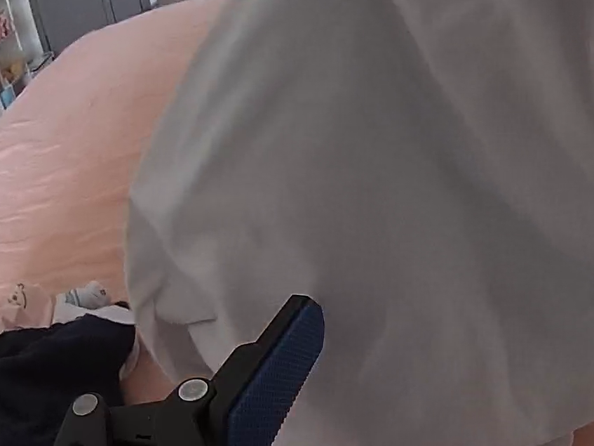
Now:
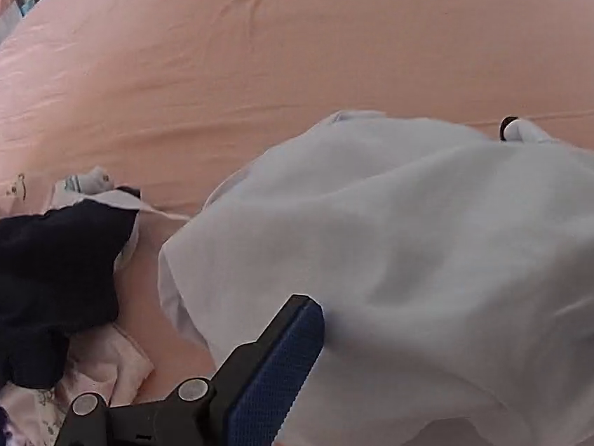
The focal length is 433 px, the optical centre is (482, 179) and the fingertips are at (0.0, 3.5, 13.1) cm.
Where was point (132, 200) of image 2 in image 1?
[132, 315]
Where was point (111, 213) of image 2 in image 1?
[112, 328]
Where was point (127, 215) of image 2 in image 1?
[127, 330]
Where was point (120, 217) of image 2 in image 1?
[121, 331]
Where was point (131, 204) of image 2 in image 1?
[130, 319]
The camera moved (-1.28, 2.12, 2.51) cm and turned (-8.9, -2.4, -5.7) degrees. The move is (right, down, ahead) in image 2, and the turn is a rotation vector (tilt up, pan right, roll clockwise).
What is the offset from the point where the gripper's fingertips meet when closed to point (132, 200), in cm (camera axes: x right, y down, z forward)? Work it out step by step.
Match in image 1: (132, 315)
Lens distortion: too large to triangulate
Depth by eye ≈ 21.5 cm
Right of the camera ≈ -22.9 cm
Down from the camera ≈ 1.4 cm
From the fingertips = (right, down, depth) − fingertips = (-22.9, 1.4, 21.5) − (0.0, 3.5, 13.1) = (-22.9, -2.1, 8.4) cm
Between the fingers? no
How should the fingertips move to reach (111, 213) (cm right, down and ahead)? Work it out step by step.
Match in image 1: (112, 328)
Lens distortion: too large to triangulate
Depth by eye ≈ 19.8 cm
Right of the camera ≈ -23.5 cm
Down from the camera ≈ 2.2 cm
From the fingertips = (right, down, depth) − fingertips = (-23.5, 2.2, 19.8) − (0.0, 3.5, 13.1) = (-23.5, -1.3, 6.7) cm
Between the fingers? no
